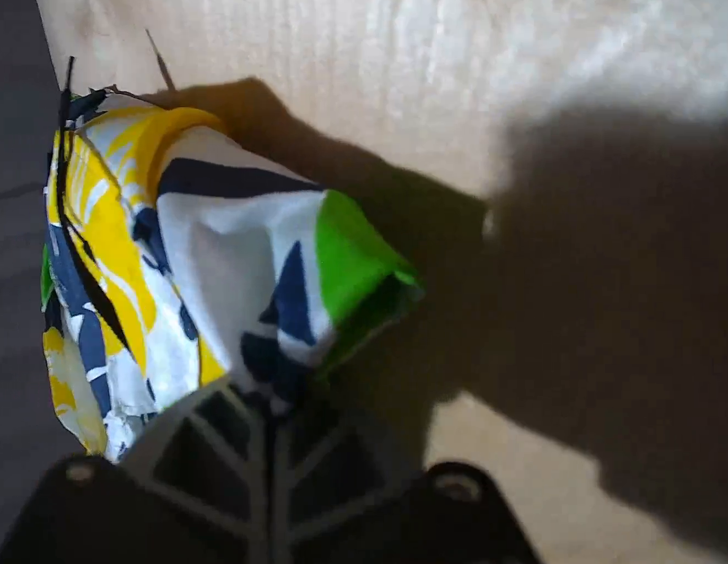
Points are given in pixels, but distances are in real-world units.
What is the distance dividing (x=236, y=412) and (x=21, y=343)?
109.6 centimetres

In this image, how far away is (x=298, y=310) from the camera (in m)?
0.10

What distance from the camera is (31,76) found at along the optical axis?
75.1 centimetres

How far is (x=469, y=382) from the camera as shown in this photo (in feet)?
0.37

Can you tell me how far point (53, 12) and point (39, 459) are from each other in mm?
1194

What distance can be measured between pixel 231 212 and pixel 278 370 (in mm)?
31

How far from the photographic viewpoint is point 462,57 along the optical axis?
0.260 ft

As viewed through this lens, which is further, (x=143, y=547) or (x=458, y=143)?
(x=458, y=143)

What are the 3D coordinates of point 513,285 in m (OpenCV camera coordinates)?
(0.025, 0.001, 0.092)

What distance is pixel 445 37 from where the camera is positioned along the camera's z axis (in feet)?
0.26

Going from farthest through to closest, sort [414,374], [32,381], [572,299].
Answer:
1. [32,381]
2. [414,374]
3. [572,299]

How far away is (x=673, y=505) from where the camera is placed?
8.4 centimetres

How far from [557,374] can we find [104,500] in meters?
0.07

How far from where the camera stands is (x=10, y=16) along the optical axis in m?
0.69

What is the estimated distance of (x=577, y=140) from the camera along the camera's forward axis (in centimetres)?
7.2

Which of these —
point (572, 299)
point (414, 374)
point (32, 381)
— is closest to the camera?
point (572, 299)

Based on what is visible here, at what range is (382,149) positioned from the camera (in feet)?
0.34

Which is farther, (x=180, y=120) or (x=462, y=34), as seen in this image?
(x=180, y=120)

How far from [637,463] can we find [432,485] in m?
0.03

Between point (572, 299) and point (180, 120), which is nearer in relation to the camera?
point (572, 299)

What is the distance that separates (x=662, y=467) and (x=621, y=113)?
0.174 feet

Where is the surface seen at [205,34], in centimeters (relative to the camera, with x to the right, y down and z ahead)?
(-4.3, -6.9, 13.8)

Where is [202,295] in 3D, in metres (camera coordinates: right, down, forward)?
(-0.030, 0.003, 0.101)
